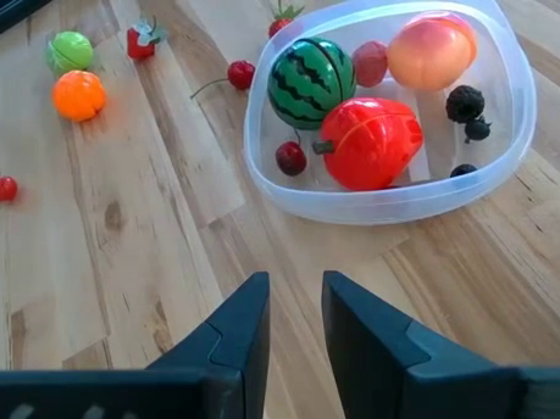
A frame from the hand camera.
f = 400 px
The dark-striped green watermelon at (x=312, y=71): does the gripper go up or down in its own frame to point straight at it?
up

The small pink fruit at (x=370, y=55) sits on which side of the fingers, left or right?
right

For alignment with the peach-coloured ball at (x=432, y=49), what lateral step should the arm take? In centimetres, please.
right 10.0 cm

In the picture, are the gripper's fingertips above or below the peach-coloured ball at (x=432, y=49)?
below

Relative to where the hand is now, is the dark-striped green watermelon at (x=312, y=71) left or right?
right

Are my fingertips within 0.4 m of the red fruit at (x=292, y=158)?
yes

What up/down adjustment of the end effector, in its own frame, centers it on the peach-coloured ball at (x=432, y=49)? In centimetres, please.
up 7.1 cm

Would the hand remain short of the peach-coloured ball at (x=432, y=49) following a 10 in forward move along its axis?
no

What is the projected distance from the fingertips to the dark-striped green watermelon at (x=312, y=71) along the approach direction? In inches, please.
7.6 in

